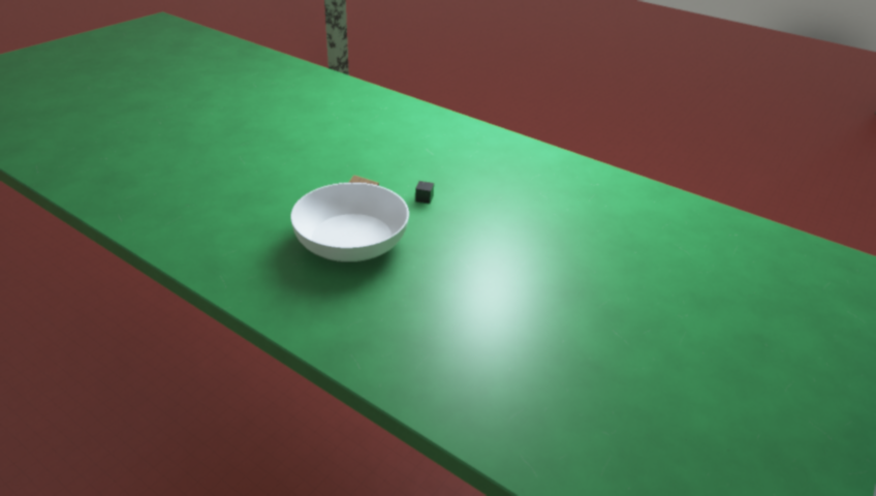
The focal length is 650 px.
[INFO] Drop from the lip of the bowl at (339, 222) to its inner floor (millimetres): 40
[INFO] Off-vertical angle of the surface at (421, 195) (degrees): 0
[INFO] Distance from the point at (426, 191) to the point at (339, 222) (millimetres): 145
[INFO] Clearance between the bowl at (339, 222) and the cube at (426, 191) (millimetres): 60
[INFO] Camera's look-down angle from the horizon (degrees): 37
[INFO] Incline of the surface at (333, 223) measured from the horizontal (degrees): 1
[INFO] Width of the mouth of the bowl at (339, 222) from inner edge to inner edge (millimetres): 158
